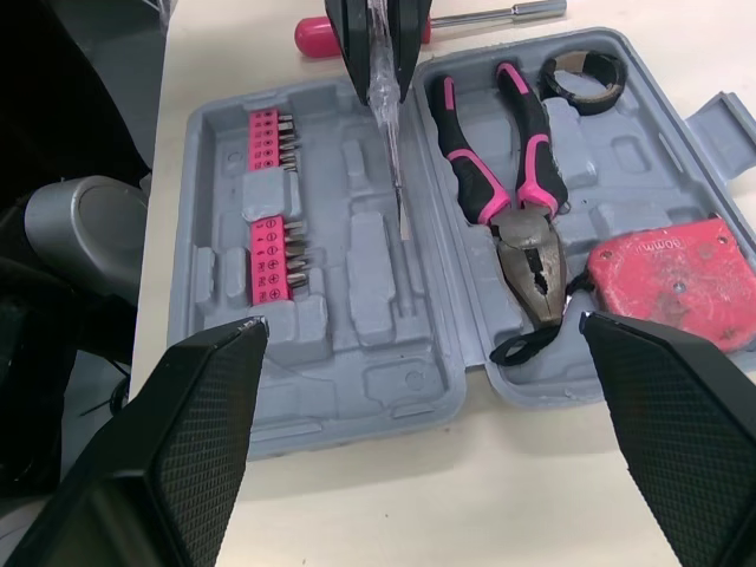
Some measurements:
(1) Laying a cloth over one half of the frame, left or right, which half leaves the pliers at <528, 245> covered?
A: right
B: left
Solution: A
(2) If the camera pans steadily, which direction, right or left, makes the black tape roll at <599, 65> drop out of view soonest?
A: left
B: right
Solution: A
